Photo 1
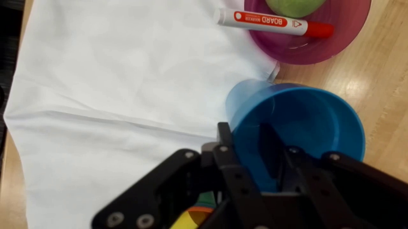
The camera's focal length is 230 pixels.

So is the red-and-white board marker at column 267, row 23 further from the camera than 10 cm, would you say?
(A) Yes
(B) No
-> (A)
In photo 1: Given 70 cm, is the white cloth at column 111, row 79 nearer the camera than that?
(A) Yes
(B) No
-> (A)
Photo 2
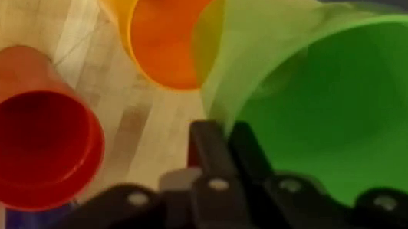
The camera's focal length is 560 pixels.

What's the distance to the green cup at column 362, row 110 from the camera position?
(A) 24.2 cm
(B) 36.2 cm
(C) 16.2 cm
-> (A)
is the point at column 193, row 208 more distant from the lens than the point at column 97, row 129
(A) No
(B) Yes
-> (A)
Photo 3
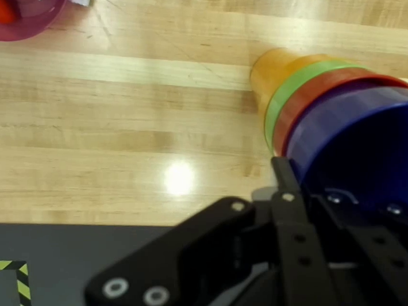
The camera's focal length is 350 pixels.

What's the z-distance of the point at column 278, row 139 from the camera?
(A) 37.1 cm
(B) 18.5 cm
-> (B)
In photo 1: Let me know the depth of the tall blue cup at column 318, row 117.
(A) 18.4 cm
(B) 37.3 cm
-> (A)
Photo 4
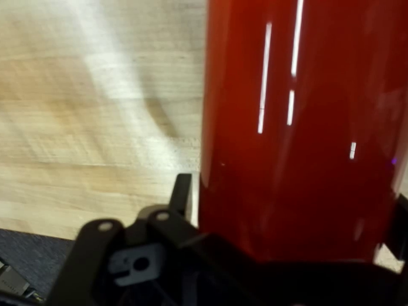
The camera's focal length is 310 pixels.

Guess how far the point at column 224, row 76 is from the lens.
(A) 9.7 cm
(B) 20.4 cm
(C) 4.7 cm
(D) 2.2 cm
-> (A)
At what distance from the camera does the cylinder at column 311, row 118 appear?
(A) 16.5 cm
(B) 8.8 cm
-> (B)
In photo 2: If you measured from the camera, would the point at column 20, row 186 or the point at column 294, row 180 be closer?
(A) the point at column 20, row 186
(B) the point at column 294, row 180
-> (B)
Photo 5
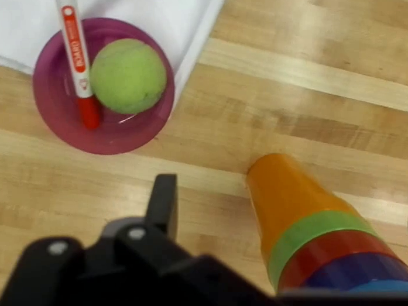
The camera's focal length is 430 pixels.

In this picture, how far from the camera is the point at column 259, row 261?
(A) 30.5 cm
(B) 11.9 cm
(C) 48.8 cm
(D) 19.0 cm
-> (C)
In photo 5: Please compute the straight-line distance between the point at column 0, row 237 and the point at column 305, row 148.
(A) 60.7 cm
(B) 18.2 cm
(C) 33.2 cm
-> (C)
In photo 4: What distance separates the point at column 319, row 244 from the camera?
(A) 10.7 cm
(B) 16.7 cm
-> (A)
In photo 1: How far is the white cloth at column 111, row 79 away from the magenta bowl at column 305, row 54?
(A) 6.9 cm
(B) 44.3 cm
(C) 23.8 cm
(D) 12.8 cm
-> (C)
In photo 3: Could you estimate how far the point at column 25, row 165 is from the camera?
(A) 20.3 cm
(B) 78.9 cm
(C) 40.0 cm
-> (C)
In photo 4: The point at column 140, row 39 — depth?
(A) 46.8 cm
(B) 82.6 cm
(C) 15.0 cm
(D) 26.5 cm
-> (C)
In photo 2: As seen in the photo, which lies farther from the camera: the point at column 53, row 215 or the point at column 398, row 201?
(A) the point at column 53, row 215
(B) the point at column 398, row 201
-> (A)
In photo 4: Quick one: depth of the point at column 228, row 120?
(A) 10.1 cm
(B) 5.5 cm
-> (A)
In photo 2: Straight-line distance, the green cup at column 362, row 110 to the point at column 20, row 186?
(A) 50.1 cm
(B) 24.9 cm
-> (B)
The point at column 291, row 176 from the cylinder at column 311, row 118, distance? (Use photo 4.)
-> 2.0 cm
